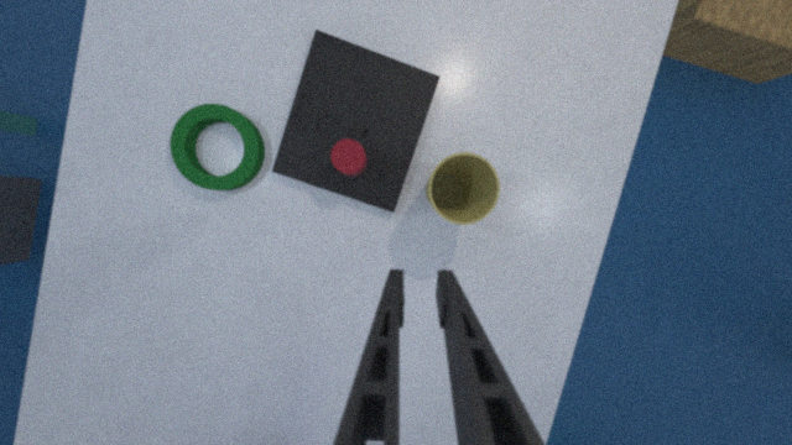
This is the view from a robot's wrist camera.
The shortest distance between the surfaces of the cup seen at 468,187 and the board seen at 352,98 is 3.1 centimeters.
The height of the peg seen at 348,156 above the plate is 5.0 centimeters.
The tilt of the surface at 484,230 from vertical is 90°.
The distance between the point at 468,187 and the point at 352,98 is 20.2 centimeters.
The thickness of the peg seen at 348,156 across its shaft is 4.2 centimeters.
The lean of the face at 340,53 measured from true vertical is 90°.
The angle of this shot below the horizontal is 84°.
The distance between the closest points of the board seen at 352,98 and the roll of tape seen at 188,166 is 2.0 centimeters.
